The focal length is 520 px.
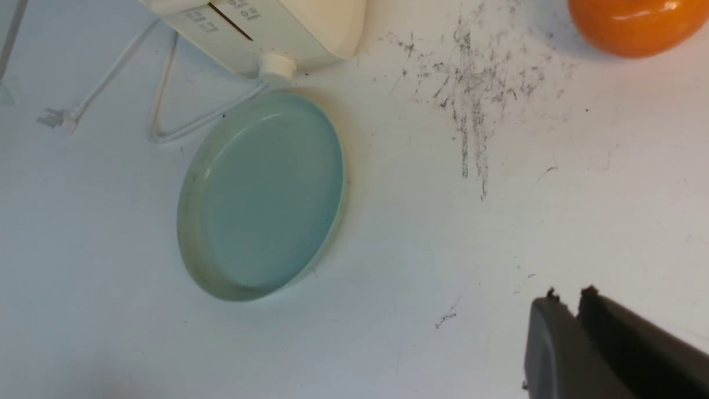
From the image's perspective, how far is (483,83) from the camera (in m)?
0.39

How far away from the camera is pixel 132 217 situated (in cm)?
57.6

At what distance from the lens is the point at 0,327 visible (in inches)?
25.98

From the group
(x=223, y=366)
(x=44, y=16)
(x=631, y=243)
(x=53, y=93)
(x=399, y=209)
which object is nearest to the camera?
(x=631, y=243)

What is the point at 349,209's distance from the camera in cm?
42.2

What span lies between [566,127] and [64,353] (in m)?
0.55

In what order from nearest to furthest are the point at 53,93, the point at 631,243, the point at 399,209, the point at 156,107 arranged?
the point at 631,243 → the point at 399,209 → the point at 156,107 → the point at 53,93

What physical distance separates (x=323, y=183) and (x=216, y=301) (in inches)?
5.86

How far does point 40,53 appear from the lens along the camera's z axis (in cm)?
82.1

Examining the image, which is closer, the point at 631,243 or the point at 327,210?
the point at 631,243

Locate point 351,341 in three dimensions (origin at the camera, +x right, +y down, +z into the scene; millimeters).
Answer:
(-2, 105, 386)

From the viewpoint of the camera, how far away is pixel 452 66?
0.41 metres

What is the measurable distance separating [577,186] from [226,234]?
0.30 m

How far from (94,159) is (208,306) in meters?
0.29

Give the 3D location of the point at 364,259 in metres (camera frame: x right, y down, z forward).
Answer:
(0.008, 0.046, 0.400)

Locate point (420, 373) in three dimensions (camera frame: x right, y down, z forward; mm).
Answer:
(45, 118, 351)

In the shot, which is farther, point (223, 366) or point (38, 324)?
point (38, 324)

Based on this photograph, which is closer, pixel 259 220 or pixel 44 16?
pixel 259 220

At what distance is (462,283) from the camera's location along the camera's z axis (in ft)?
1.16

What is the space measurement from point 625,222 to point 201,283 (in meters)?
0.33

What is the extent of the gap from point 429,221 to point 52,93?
2.094ft

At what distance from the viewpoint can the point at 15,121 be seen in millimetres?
803

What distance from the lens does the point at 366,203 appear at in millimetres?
414
